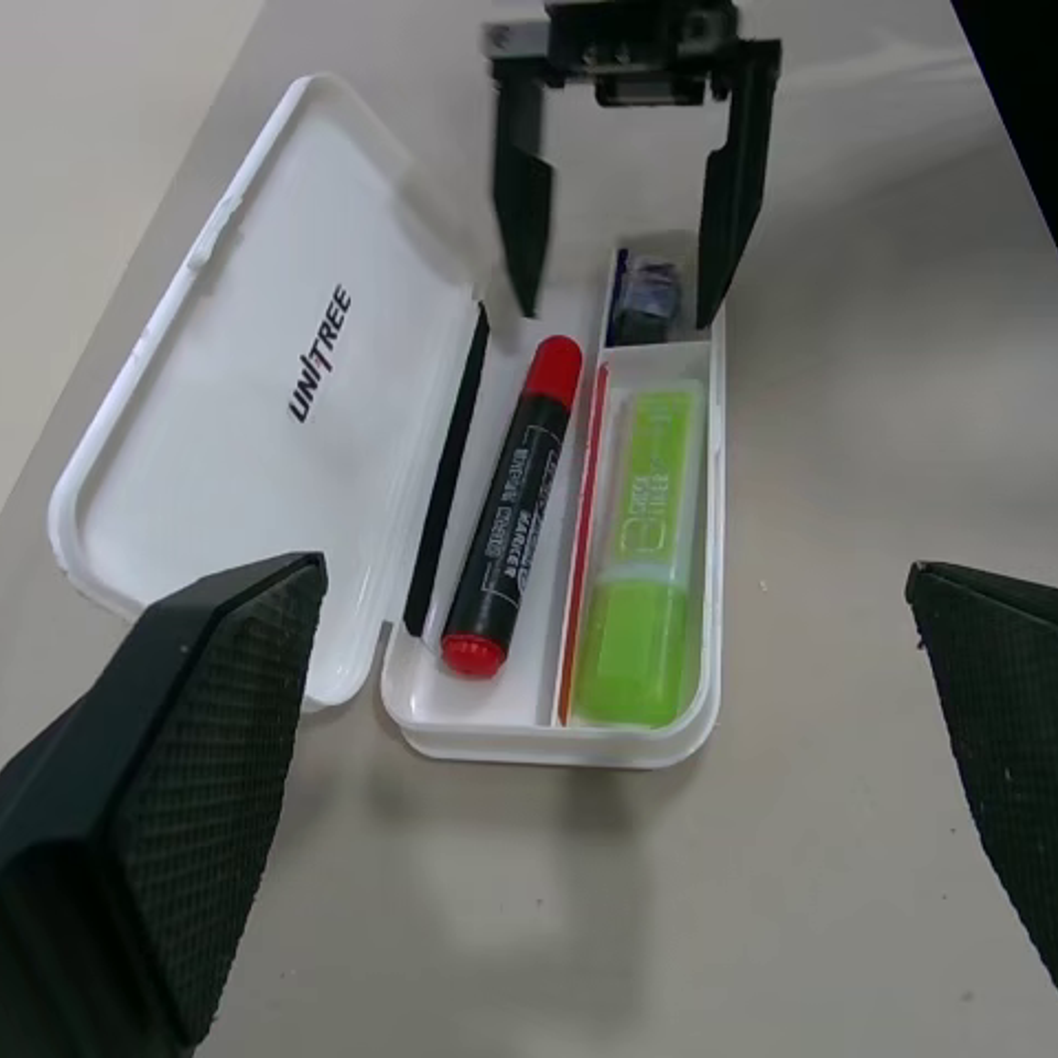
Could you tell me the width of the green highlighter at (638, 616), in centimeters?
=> Roughly 2.3 centimeters
